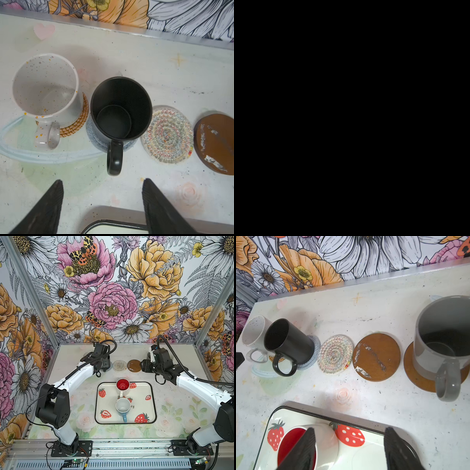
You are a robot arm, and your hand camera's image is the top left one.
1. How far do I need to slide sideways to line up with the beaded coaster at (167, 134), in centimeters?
12.9 centimeters right
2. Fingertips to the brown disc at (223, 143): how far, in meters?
0.280 meters
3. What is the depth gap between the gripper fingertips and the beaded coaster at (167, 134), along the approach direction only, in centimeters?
15.0 centimeters
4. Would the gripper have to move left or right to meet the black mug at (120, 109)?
right
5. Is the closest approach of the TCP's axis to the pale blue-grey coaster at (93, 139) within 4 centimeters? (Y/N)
N
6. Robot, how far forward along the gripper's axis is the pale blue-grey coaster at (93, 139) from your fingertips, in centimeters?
14.1 centimeters
